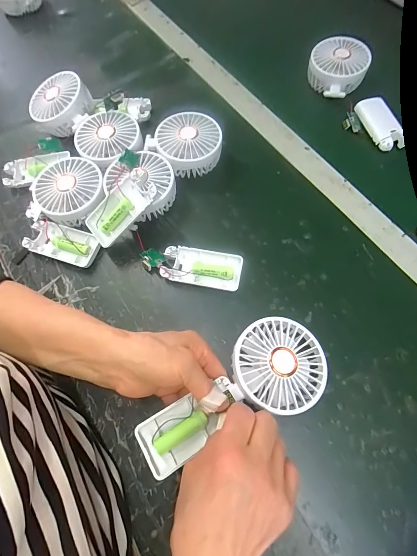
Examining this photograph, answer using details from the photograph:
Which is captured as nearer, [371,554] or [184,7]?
[371,554]

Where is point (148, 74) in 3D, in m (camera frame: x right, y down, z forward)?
(-0.104, -0.348, 0.504)

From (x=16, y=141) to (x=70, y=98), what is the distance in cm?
12.7

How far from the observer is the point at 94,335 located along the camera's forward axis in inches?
9.84

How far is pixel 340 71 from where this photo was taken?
1.468 feet

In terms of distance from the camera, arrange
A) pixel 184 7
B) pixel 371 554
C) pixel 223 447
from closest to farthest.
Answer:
pixel 223 447, pixel 371 554, pixel 184 7

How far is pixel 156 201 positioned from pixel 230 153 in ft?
0.462

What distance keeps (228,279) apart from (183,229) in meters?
0.096

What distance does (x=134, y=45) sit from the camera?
0.528 metres

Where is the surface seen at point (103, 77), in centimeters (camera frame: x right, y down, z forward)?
(-17.9, -34.1, 50.2)

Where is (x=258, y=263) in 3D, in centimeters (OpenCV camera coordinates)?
(6.1, -1.8, 36.2)

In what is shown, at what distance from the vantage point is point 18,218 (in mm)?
403

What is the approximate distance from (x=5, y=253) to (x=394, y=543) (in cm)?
51.7

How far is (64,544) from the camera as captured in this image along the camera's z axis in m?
0.180

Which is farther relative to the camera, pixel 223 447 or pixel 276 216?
pixel 276 216

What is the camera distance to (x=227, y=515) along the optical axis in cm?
18.4

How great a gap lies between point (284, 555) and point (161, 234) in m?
0.350

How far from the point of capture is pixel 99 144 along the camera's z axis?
1.283 ft

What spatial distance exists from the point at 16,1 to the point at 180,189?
0.540 meters

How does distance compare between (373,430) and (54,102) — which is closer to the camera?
(373,430)

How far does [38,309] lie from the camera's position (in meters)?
0.273

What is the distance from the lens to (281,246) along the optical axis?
371 mm

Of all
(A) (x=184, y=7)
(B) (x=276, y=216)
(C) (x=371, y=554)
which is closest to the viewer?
(C) (x=371, y=554)
